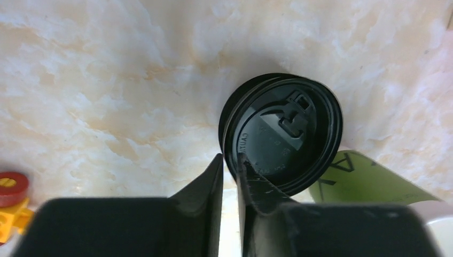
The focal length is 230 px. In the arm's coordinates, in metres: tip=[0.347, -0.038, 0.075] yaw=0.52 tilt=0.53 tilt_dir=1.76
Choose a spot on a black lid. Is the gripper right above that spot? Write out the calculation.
Black lid: pixel (280, 126)
Going straight down, the gripper lands at: (227, 150)
Gap right in the image: about 0.041 m
Gap up in the image: about 0.012 m
Image right, in the arm's axes = (cos(yaw), sin(yaw)) = (cos(0.52), sin(0.52)) = (0.868, 0.497)
Image up, in the arm's axes = (-sin(yaw), cos(yaw)) = (-0.497, 0.868)
Move = gap right * image right + gap up * image up = 0.041 * (0.868, 0.497) + 0.012 * (-0.497, 0.868) = (0.030, 0.031) m
Target = tip + move = (0.347, -0.038) + (0.030, 0.031) = (0.377, -0.007) m
Distance to move = sqrt(0.030^2 + 0.031^2) = 0.043 m
Lined up (within 0.02 m)? 0.043 >= 0.02, so no
